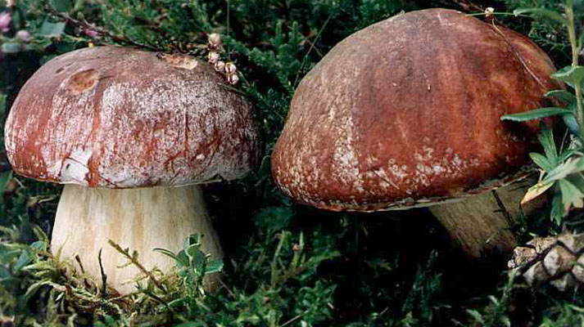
Question: Now find how far the thin branch seen at x=137, y=264 is from the green leaf seen at x=536, y=114. Give it in inches.
Answer: 7.0 inches

Question: Depth reading at the thin branch seen at x=137, y=264 in inches?
Answer: 14.2 inches

Question: Please compare the green leaf seen at x=536, y=114 and point x=242, y=161 and say which is nearer to the camera.
Answer: The green leaf seen at x=536, y=114

Question: the depth at the mushroom stem seen at x=129, y=227 in inches?
Answer: 15.2 inches

Question: what depth is the cap with white patches seen at x=412, y=114 at
Give it in inches.
Answer: 12.1 inches

Question: Would you say point x=274, y=215 sits under 7.8 inches away from the camera? True or false?
Answer: False

